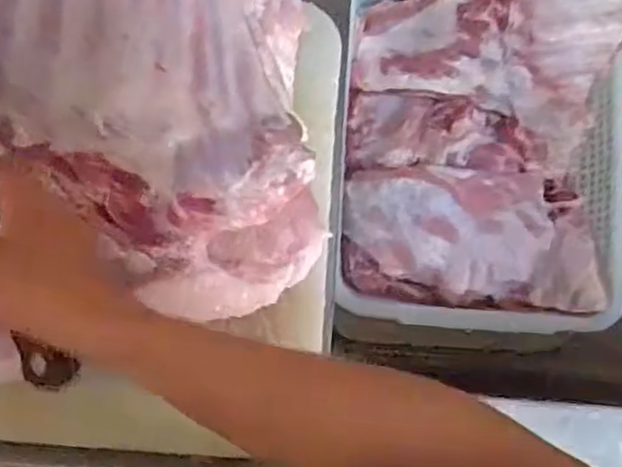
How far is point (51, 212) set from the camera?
1.452 ft

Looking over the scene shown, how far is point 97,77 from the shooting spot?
453 millimetres

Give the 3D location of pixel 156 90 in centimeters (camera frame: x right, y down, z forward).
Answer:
(-10.4, -9.6, 45.9)

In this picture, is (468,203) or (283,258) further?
(468,203)

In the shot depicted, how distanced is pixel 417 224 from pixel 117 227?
17.69 inches

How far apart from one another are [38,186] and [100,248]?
0.189ft

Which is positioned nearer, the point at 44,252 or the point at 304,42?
the point at 44,252

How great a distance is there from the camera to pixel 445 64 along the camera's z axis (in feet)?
2.851

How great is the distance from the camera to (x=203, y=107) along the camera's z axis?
467 mm

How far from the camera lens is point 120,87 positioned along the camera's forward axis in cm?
45.4

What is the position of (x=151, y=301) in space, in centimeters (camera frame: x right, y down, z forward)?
(-10.8, 4.5, 45.8)

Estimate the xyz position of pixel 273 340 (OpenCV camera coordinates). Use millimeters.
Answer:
(-29, 77, 498)

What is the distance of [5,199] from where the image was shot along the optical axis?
435 mm

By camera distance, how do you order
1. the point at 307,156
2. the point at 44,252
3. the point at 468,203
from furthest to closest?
1. the point at 468,203
2. the point at 307,156
3. the point at 44,252

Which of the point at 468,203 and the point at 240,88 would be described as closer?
the point at 240,88

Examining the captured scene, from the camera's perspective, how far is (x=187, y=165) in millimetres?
459

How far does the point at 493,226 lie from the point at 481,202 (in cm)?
3.0

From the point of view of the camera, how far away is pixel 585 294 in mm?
817

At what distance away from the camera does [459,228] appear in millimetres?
807

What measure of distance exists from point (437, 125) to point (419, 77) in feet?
0.205

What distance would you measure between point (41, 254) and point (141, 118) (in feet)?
0.363

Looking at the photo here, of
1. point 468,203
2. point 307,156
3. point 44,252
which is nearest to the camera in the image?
point 44,252

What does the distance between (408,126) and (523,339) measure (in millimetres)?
284
